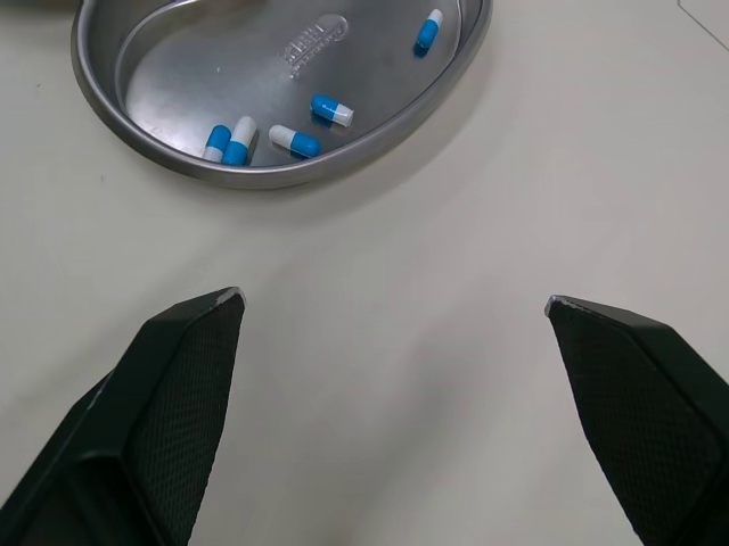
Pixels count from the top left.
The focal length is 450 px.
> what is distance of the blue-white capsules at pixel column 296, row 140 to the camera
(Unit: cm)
about 17.5 cm
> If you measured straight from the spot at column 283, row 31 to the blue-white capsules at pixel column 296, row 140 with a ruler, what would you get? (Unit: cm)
about 6.0 cm
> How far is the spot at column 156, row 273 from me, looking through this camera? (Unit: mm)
about 155 mm
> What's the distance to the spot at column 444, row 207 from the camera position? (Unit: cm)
about 18.3 cm
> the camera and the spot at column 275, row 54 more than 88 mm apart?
yep
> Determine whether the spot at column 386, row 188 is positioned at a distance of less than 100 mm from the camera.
nope
